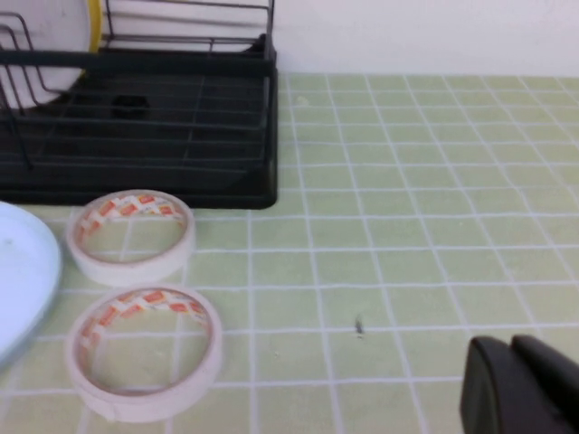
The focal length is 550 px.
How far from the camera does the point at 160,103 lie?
0.562 meters

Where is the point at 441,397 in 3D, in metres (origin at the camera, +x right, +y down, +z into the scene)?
(0.093, 0.102, 0.332)

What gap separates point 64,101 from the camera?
0.545 meters

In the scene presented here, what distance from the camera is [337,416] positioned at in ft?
1.051

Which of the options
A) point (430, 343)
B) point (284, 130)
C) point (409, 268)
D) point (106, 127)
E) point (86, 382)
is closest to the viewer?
point (86, 382)

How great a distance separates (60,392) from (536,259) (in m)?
0.351

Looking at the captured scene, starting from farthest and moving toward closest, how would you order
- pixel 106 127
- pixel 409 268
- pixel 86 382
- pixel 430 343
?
pixel 106 127 > pixel 409 268 > pixel 430 343 > pixel 86 382

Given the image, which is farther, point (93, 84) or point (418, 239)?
point (93, 84)

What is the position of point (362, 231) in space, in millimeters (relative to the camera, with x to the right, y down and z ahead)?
(61, 3, 447)

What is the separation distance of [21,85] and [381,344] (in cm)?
39.9

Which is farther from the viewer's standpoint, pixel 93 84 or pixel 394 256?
pixel 93 84

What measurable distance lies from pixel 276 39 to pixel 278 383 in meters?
0.457

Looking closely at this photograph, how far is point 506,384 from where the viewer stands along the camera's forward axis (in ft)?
0.309

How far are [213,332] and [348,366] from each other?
0.287 feet

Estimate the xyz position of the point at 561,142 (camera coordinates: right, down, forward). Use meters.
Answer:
(0.283, -0.090, 0.574)

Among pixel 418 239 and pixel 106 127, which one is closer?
pixel 418 239

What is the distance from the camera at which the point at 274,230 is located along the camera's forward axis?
0.445m

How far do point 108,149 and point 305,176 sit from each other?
0.177m

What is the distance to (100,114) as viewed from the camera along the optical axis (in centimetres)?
54.2

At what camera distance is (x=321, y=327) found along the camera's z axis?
0.369m

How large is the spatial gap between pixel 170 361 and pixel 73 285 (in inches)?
3.94

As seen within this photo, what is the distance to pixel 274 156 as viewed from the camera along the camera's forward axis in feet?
1.588

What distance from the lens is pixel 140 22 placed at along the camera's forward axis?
663 mm
